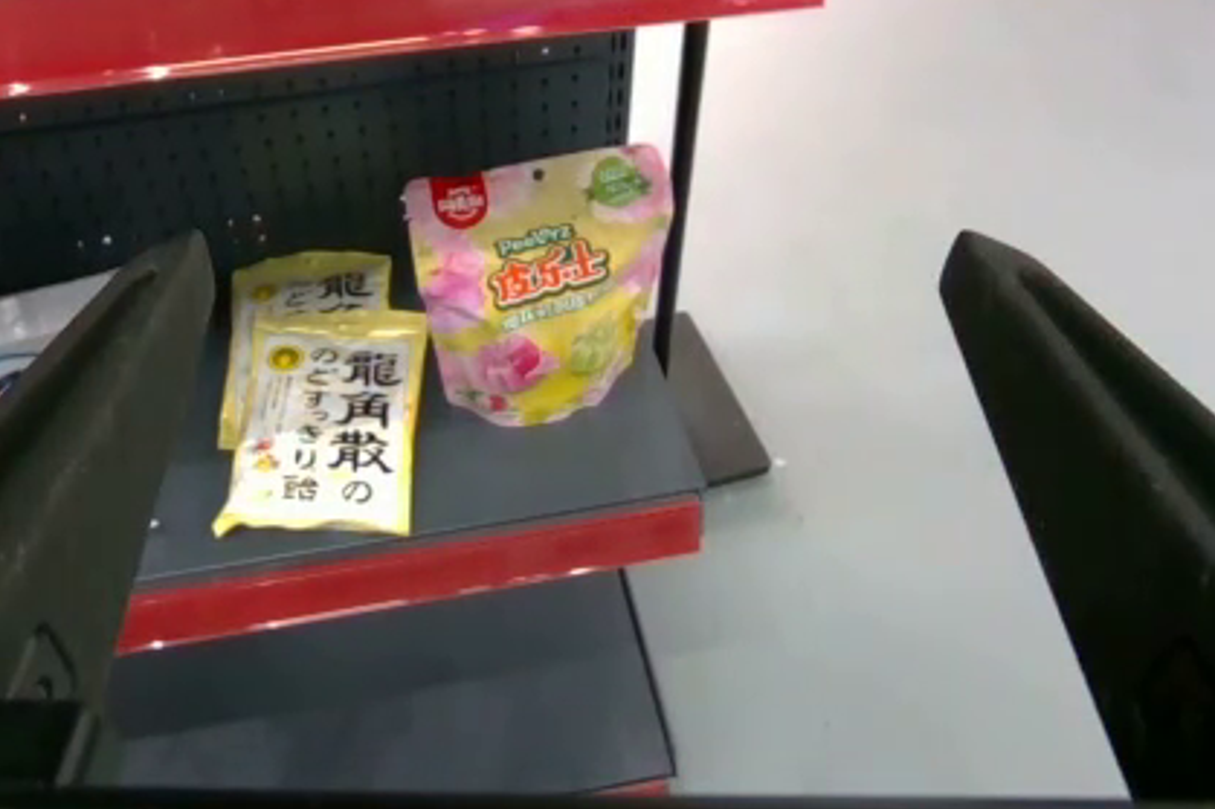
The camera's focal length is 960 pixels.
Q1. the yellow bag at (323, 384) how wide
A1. Approx. 125 mm.

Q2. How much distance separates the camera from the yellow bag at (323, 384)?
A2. Approx. 727 mm.

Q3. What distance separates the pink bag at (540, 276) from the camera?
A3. Approx. 655 mm.

